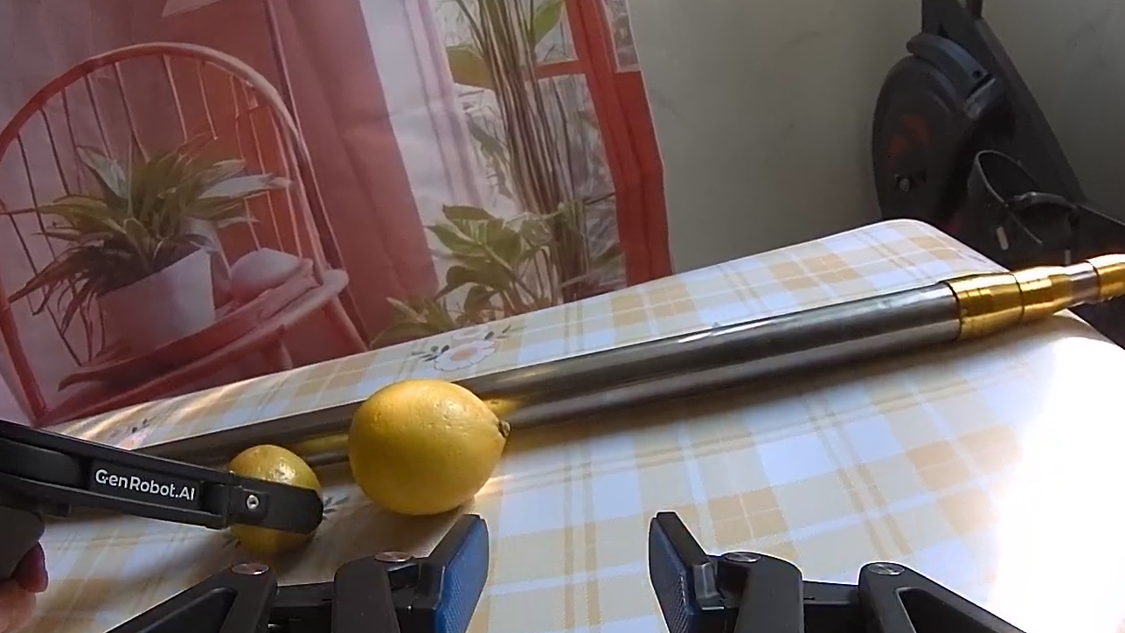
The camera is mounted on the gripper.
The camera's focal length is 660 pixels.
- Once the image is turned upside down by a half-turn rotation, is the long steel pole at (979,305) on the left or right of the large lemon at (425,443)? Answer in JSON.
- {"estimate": "left"}
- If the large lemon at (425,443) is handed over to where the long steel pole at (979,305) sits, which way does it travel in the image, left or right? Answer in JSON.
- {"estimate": "right"}
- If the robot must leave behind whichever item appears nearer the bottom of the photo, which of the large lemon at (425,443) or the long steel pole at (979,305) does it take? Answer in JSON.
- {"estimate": "the long steel pole"}
